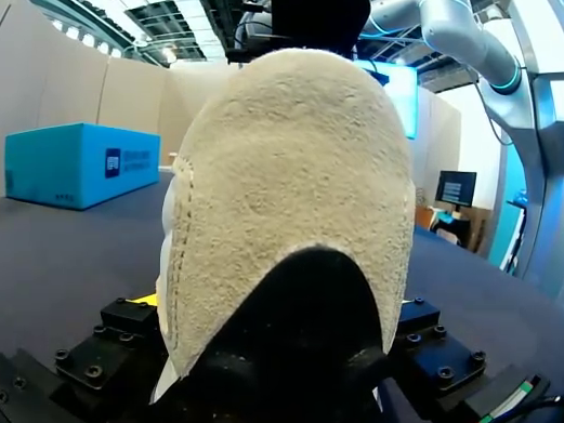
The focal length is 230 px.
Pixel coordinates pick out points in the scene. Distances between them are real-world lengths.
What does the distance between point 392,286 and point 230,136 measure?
6.7cm

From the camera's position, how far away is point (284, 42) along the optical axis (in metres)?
0.141

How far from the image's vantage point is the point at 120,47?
335.4cm

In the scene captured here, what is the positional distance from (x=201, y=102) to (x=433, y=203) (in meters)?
2.876

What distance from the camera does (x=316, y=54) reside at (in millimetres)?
60

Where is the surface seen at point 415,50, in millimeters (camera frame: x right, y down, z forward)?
(2693, -3129, 3104)

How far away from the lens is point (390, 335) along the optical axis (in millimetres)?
64

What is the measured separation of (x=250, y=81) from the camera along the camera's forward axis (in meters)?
0.060

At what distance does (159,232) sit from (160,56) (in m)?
6.287

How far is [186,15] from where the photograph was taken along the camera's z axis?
297.6 centimetres

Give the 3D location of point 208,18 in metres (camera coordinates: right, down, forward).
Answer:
(-1.406, -3.777, 3.130)

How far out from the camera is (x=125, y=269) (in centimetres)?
15.7

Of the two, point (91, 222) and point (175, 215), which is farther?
point (91, 222)

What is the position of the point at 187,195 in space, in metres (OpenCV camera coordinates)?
(-0.026, -0.004, 0.060)

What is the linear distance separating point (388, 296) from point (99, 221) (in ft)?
1.105

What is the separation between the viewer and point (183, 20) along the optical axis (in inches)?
130.70

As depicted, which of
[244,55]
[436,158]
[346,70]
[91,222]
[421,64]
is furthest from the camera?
[421,64]

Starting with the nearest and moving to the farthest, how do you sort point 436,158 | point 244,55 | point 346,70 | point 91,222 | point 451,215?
point 346,70 → point 244,55 → point 91,222 → point 451,215 → point 436,158

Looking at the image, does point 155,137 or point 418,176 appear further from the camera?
point 418,176

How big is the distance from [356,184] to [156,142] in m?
0.646

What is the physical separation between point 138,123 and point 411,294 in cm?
273.1

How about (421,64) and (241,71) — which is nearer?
(241,71)

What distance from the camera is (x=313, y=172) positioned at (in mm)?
60
